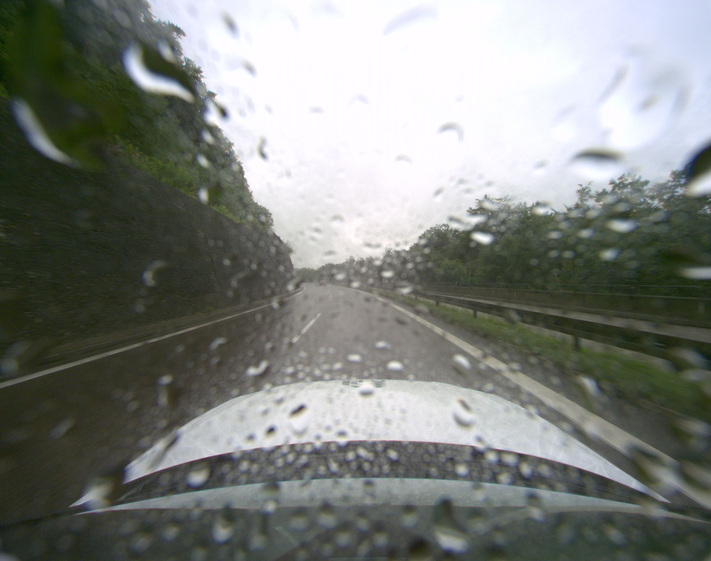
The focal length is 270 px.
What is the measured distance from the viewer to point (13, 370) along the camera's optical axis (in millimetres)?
4850

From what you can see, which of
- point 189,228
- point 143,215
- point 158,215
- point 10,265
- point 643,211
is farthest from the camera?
point 643,211

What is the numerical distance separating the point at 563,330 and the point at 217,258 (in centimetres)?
1596

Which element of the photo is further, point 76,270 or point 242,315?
point 242,315

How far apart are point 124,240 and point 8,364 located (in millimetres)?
5388

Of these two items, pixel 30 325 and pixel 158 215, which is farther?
pixel 158 215

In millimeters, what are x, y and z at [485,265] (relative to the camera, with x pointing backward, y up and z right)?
(-31715, 1644, 14890)

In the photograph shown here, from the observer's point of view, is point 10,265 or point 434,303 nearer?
point 10,265

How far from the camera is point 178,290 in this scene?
11.1m

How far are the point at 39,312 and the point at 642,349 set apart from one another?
446 inches

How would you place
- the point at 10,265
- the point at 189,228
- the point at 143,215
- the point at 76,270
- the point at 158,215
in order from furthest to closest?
the point at 189,228
the point at 158,215
the point at 143,215
the point at 76,270
the point at 10,265

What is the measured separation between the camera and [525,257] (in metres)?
23.4

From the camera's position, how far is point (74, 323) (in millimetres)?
6742

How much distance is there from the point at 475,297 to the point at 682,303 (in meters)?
13.7

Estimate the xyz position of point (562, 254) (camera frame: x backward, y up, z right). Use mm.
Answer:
(-22991, 2065, 17477)

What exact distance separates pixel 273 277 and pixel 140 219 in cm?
1736

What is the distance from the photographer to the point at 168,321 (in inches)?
389

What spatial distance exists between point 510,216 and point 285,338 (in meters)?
39.9

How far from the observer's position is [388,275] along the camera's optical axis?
71509mm

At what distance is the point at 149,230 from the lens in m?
10.4

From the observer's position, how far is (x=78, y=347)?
5.99 m

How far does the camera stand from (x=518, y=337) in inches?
226

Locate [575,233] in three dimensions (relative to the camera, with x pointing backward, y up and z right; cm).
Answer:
(-2018, 338, 1632)
